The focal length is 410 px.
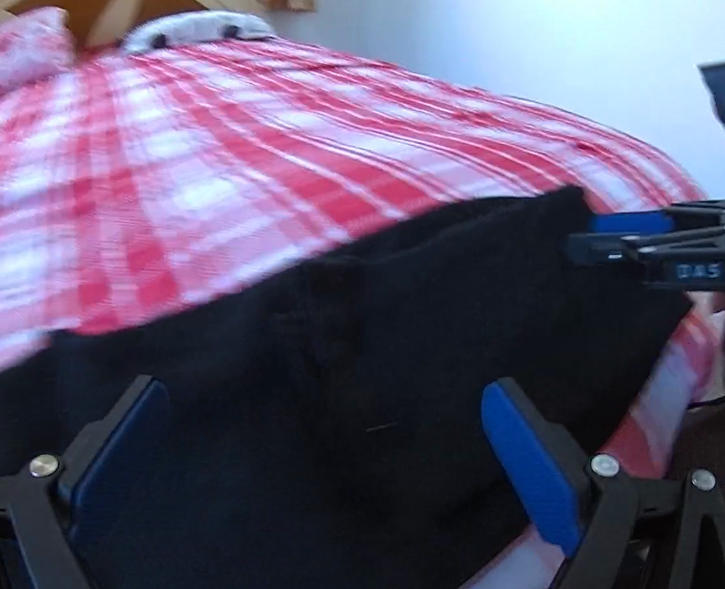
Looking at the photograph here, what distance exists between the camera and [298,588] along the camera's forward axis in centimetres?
10.4

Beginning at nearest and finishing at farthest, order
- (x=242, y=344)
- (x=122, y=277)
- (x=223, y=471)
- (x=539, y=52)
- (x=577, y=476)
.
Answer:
(x=577, y=476)
(x=223, y=471)
(x=242, y=344)
(x=122, y=277)
(x=539, y=52)

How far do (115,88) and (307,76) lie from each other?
0.41 metres

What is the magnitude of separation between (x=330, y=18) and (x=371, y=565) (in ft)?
7.60

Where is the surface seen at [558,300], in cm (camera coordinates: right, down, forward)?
(10.6, 0.4, 19.9)

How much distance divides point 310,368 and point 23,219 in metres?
0.30

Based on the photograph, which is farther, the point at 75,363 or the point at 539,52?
the point at 539,52

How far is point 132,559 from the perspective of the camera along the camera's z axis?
0.314 feet

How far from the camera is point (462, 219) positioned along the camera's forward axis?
0.23 m

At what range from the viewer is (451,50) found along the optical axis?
5.531ft

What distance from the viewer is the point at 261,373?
0.15 m

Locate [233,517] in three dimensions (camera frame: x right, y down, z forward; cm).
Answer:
(-4.1, 7.6, 11.6)

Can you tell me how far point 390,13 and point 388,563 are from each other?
2384 millimetres

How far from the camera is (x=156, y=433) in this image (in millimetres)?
94

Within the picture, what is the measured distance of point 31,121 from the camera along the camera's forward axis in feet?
1.59

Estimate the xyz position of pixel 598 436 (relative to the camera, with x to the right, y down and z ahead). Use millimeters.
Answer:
(115, 69, 162)

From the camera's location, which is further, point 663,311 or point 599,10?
point 599,10

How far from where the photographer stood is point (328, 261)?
0.619 feet

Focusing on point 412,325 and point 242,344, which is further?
point 412,325

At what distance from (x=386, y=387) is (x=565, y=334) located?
0.10m

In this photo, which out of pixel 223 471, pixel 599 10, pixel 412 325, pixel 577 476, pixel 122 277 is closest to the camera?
pixel 577 476

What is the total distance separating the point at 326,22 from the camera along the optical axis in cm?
179.9

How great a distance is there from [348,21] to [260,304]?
229.2cm
